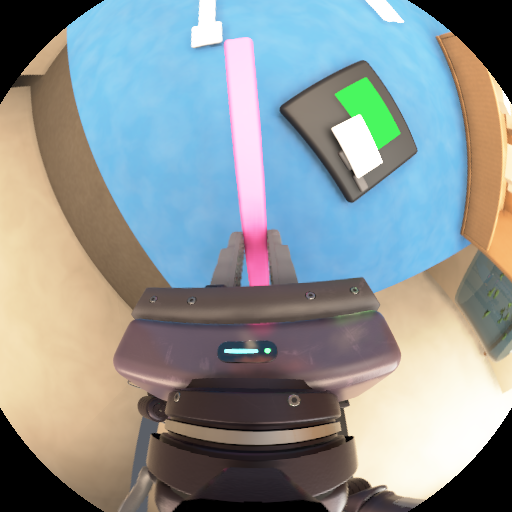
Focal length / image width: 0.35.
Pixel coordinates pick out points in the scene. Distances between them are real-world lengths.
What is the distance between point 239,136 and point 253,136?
0.010 metres

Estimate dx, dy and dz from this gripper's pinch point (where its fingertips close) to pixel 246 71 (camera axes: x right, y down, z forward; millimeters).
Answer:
(-6, -121, -82)

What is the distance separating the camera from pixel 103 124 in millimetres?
151

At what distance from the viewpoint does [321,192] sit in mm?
225

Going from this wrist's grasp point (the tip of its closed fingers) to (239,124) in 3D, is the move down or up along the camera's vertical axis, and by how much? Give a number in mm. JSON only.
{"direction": "up", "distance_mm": 82}

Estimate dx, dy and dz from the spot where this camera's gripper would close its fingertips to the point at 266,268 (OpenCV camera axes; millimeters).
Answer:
(11, 27, 15)

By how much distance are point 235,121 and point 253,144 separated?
23 mm

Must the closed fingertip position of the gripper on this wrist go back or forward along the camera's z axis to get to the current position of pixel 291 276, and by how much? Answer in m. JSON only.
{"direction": "back", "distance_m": 0.063}

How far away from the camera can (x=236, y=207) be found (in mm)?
240

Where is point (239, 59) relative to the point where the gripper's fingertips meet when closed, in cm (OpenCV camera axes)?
(-1.2, -13.1, -8.9)

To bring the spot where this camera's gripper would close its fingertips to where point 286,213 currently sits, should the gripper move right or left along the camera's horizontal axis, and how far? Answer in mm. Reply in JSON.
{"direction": "right", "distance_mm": 43}

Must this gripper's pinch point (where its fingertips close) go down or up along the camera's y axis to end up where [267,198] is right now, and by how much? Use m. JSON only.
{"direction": "up", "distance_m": 0.063}

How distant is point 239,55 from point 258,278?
207 mm

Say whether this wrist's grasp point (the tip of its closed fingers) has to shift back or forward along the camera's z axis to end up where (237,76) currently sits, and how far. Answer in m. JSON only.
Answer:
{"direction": "back", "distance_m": 0.080}

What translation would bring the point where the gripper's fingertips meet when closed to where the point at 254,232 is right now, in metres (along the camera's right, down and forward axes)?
(-0.001, -0.006, -0.007)

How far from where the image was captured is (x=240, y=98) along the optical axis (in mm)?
95

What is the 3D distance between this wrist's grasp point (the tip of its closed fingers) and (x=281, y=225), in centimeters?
10.3

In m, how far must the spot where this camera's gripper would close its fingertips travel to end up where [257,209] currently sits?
0.030

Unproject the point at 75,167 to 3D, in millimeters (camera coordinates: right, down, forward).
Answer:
(-1380, -677, 742)

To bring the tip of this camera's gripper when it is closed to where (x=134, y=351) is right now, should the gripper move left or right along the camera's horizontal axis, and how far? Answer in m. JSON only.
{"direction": "left", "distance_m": 0.044}
